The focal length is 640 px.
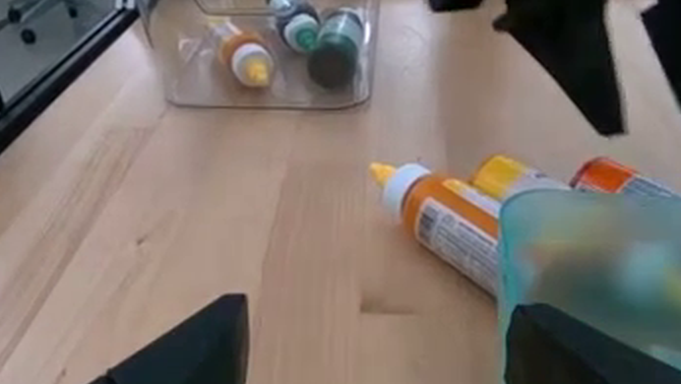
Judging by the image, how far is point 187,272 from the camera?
0.297 m

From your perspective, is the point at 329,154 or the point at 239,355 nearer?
the point at 239,355

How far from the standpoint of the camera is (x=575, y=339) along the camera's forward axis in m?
0.086

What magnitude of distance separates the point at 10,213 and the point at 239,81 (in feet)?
0.559

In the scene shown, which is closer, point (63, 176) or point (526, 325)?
point (526, 325)

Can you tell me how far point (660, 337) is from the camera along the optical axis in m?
0.235

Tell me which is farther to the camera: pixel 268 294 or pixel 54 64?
pixel 54 64

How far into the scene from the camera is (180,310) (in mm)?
276

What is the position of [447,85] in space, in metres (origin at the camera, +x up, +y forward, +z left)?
(0.078, 0.473, -0.078)

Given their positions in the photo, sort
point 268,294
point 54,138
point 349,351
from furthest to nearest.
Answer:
point 54,138, point 268,294, point 349,351

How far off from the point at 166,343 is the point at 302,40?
0.362 meters

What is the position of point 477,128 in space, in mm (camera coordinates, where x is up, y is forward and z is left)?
(40, 415, -87)

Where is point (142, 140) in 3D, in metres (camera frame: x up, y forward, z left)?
(0.033, 0.411, 0.128)

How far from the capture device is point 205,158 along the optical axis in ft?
1.277

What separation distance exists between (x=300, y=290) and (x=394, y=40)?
329mm

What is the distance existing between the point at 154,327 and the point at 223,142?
165mm

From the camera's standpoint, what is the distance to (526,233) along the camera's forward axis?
0.220 metres

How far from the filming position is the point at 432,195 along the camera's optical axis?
298mm

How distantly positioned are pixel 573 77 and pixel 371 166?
12.4 centimetres

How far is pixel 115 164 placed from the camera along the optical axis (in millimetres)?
384

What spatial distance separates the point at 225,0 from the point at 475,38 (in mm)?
236

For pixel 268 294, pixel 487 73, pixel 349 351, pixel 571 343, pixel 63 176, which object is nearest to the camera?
pixel 571 343

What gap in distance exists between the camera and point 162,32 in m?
0.427
